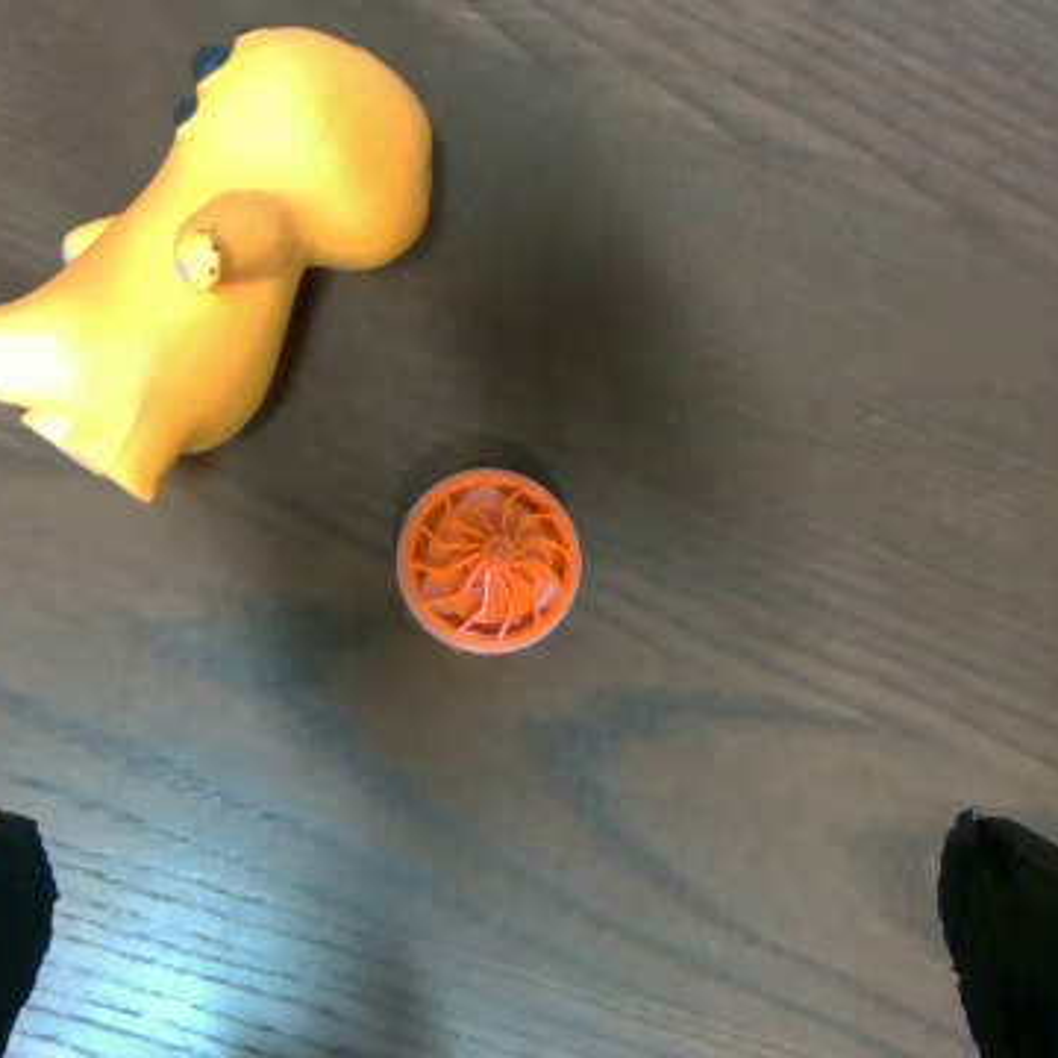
Which way does the orange toy near (130, 351) have to go in the picture to reach the orange disc near (489, 562)? Up or down?
(A) down
(B) up
(A) down

To get to the orange toy near (130, 351), must the orange disc near (489, 562) move right or left in the picture?
(A) left
(B) right
(A) left

Quick check: is the orange disc near (489, 562) narrow enough for fingers that open to 7 centimeters?
(A) Yes
(B) No
(A) Yes

